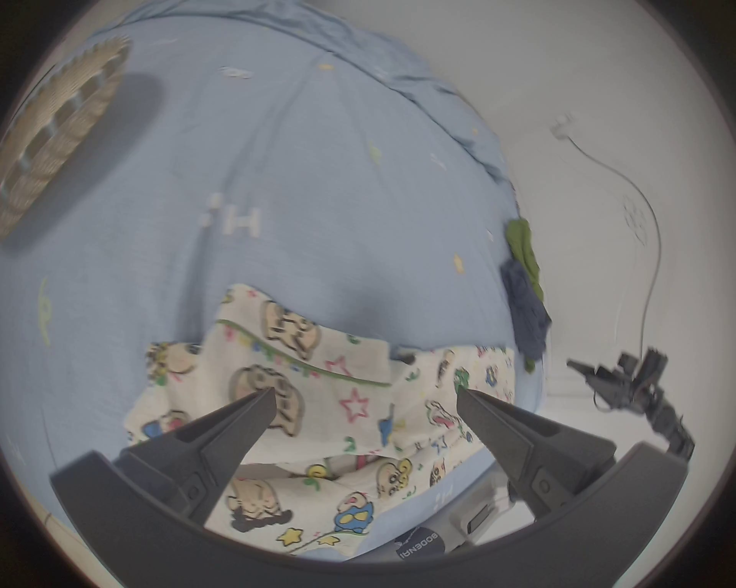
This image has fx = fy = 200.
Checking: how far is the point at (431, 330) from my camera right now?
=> approximately 10.0 inches
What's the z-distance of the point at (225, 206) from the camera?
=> approximately 5.4 inches
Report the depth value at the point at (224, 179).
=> approximately 5.4 inches
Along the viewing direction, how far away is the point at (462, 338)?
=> approximately 11.6 inches
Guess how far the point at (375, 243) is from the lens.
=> approximately 8.8 inches
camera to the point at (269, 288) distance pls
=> approximately 5.9 inches
